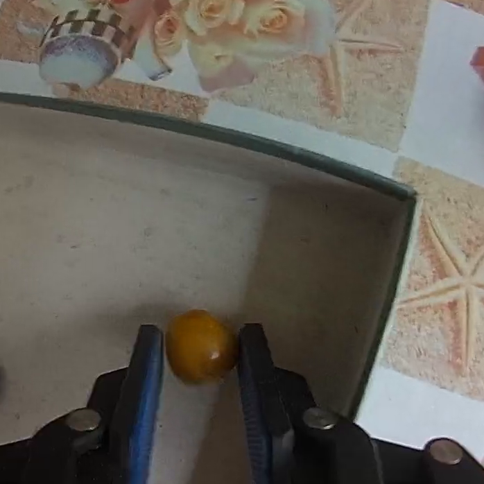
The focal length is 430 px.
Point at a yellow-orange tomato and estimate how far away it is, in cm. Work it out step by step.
Pixel: (202, 348)
Edges: (195, 309), (206, 380)
Apparent size = √((206 - 195)² + (380 - 309)²) = 72 px
Real size ≈ 2.1 cm
Distance = focal length × real size / apparent size = 430 × 2.1 / 72 = 12.5 cm
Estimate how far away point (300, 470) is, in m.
0.070
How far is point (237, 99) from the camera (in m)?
0.139
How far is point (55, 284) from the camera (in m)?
0.151
